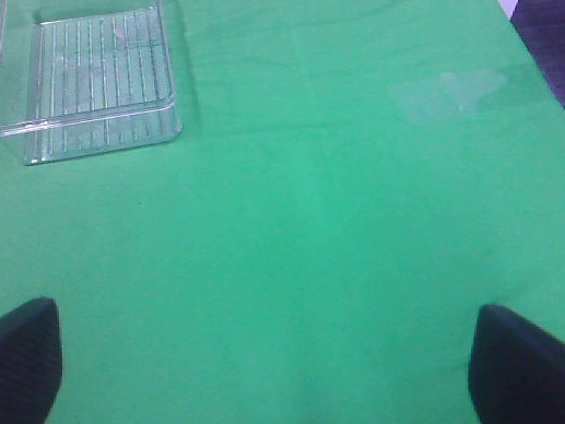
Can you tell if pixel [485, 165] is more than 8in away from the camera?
Yes
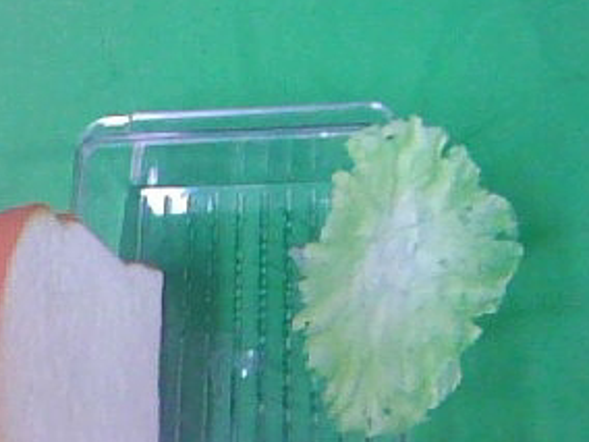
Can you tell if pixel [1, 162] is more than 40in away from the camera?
No
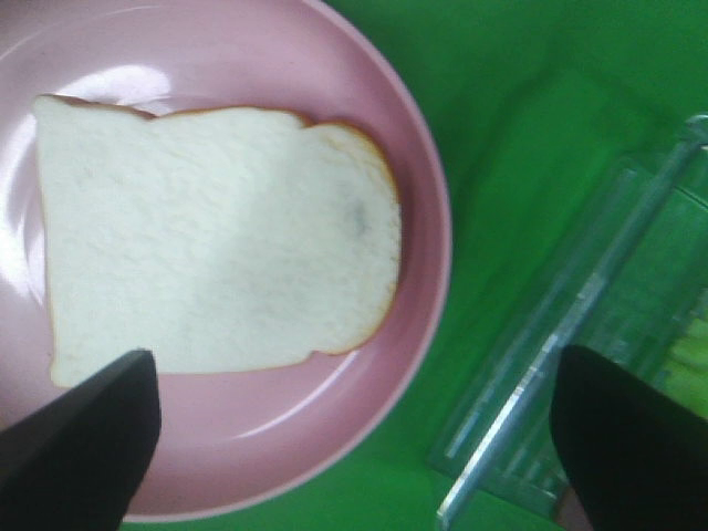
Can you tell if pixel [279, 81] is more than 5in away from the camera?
Yes
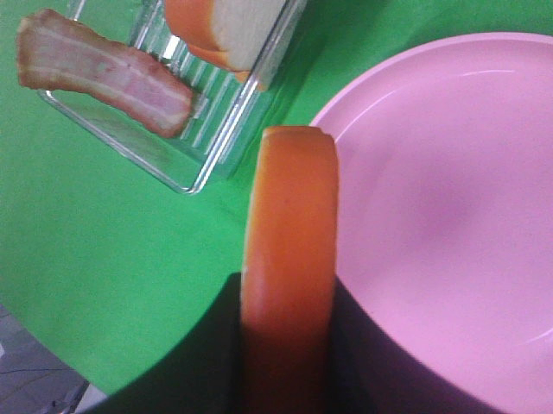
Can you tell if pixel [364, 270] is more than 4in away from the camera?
Yes
